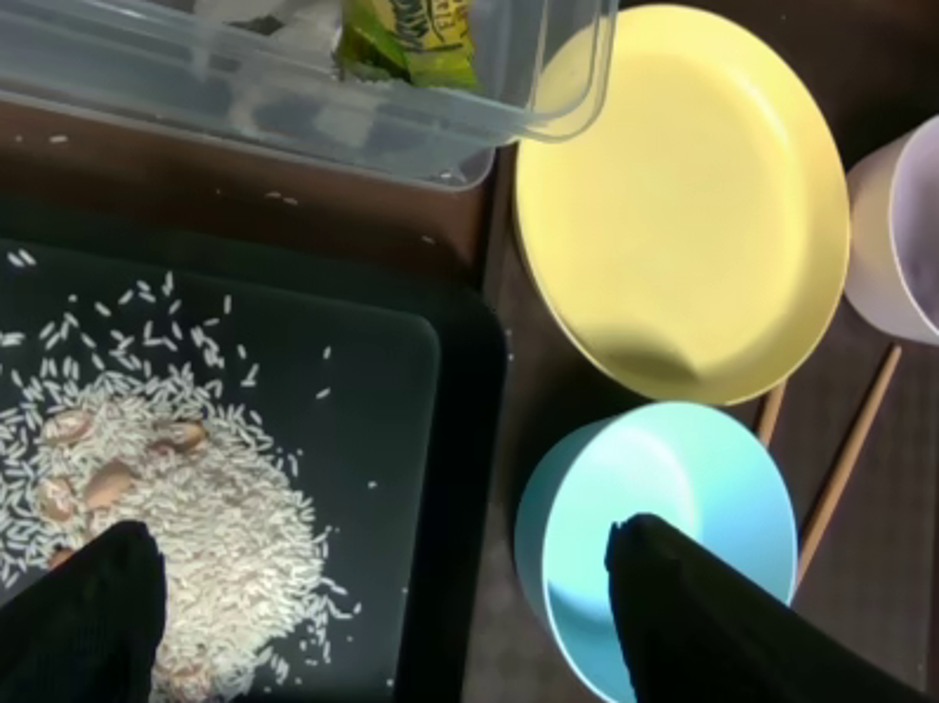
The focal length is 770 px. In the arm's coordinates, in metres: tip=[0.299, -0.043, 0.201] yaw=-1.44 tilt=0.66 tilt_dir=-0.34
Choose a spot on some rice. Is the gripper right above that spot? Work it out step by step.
Rice: at (161, 498)
Spot straight below the gripper: (193, 436)
Offset right in the picture ≈ -0.011 m
Offset up in the picture ≈ -0.022 m
Picture right, in the arm's axes = (cos(yaw), sin(yaw)) = (cos(-1.44), sin(-1.44)) = (0.130, -0.991)
Picture up, in the arm's axes = (-sin(yaw), cos(yaw)) = (0.991, 0.130)
Move = offset right × picture right + offset up × picture up = -0.011 × (0.130, -0.991) + (-0.022) × (0.991, 0.130) = (-0.023, 0.008) m
Target = tip + move = (0.299, -0.043) + (-0.023, 0.008) = (0.276, -0.035) m
Distance to move = √((-0.023)² + 0.008²) = 0.024 m
Lined up (within 0.02 m)? 0.024 ≥ 0.02, so no
